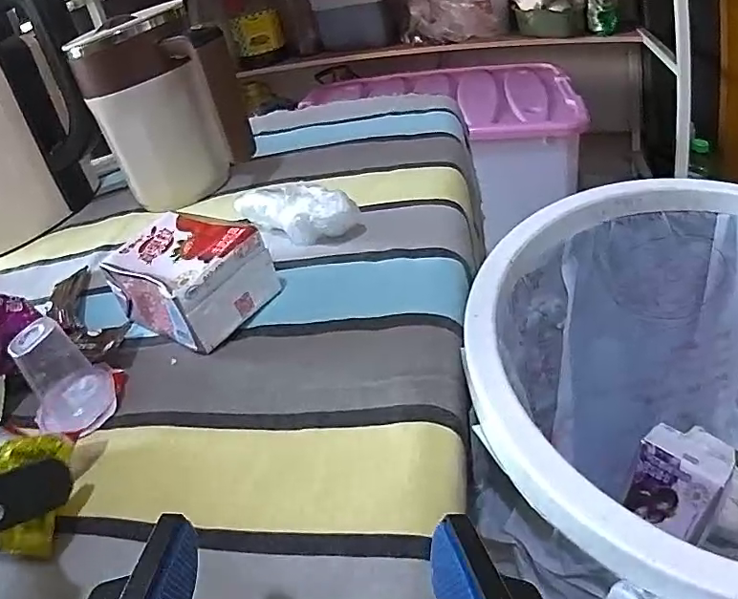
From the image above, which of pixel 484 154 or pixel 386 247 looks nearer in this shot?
pixel 386 247

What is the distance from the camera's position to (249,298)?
261 mm

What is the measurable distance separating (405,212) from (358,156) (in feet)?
0.314

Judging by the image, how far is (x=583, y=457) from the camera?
0.321 m

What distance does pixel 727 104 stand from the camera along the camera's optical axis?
943 millimetres

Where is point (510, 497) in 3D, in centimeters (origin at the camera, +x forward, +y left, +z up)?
(19.5, -5.1, -6.8)

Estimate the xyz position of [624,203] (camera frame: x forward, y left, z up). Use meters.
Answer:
(0.292, -0.137, 0.055)

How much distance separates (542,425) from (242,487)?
0.180 m

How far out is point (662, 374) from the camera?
0.319 metres

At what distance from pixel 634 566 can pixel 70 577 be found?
0.181m

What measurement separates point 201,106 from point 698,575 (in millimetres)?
375

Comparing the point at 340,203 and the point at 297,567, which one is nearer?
the point at 297,567

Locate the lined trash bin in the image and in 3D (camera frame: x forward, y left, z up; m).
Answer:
(726,402), at (0.321, -0.229, -0.056)

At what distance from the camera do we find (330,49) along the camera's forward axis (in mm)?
1221

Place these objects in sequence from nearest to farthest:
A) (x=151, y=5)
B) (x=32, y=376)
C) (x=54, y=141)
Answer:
(x=32, y=376) < (x=54, y=141) < (x=151, y=5)

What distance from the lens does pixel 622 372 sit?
0.319 meters

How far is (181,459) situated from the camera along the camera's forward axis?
0.204 m

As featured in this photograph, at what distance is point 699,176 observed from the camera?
3.155 ft
